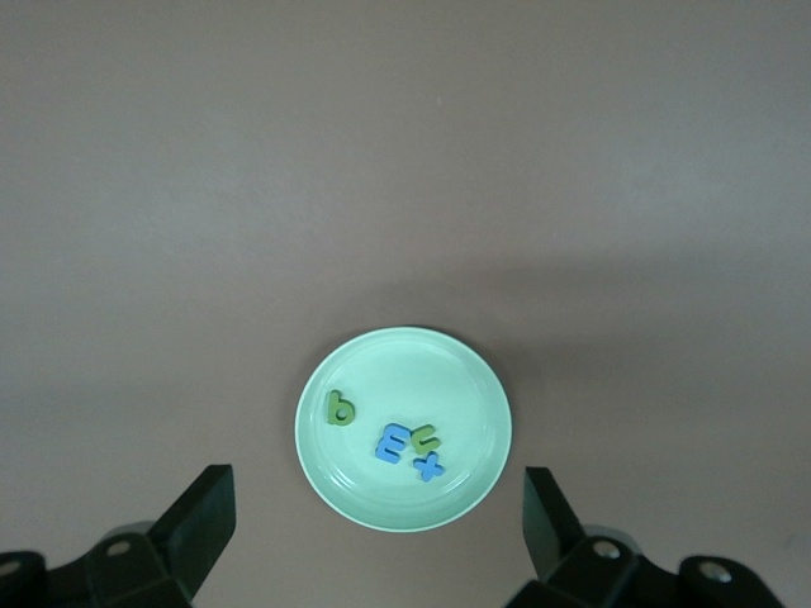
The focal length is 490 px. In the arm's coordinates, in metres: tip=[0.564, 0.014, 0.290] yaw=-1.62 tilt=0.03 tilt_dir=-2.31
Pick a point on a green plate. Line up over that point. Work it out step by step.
Green plate: pixel (366, 494)
Going straight down, the gripper lands at: (391, 341)
Error right in the image ≈ -0.028 m
Error up in the image ≈ -0.154 m
Image right, in the arm's axes = (cos(yaw), sin(yaw)) = (cos(-1.62), sin(-1.62)) = (-0.049, -0.999)
Image up, in the arm's axes = (-sin(yaw), cos(yaw)) = (0.999, -0.049)
Move = error right * image right + error up * image up = -0.028 * (-0.049, -0.999) + (-0.154) * (0.999, -0.049) = (-0.152, 0.036) m
New position = tip + move = (0.564, 0.014) + (-0.152, 0.036) = (0.412, 0.050) m
Distance to move = sqrt((-0.152)^2 + 0.036^2) = 0.156 m
Lined up already (within 0.02 m)? 0.156 >= 0.02, so no
